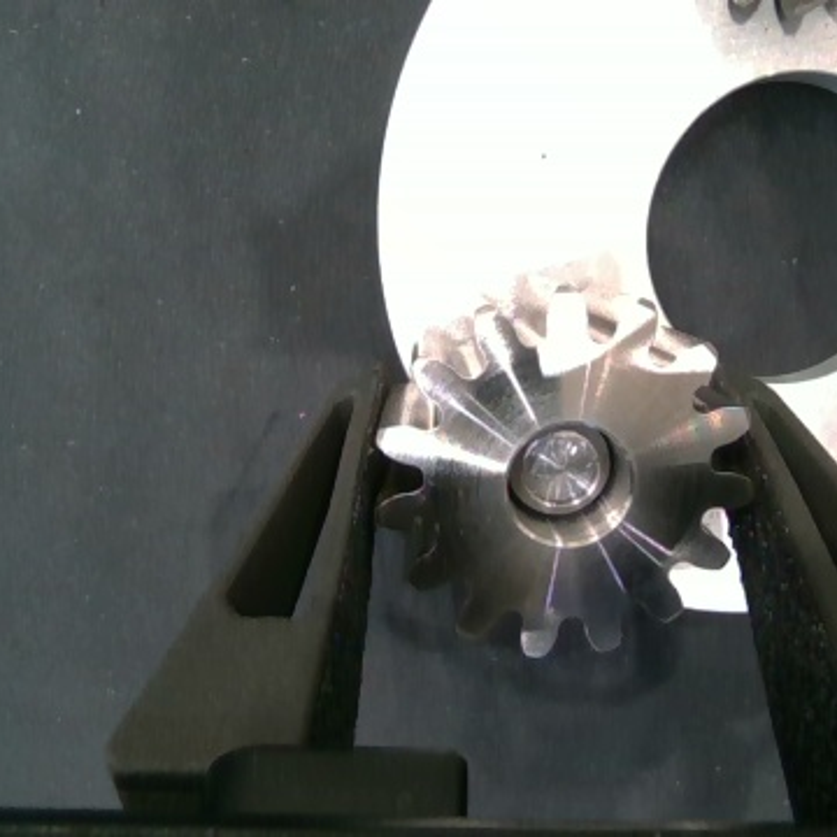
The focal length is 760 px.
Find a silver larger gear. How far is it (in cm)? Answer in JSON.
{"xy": [547, 426], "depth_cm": 9.9}
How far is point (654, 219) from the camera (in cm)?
12.4
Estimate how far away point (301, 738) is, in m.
0.066
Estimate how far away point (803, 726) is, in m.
0.083
